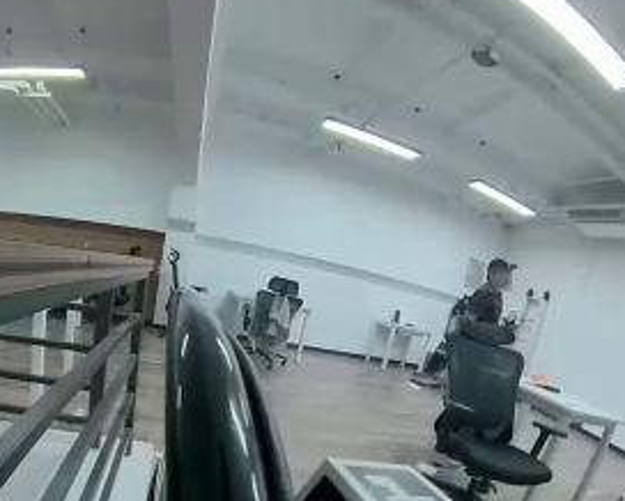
sensor-to-surface at <235, 97> distance: 15.1ft.
closer to camera (the surface at <525, 226> vs the surface at <164, 288>): The surface at <164, 288>.
camera-to-surface at <410, 283> distance: 20.1ft.
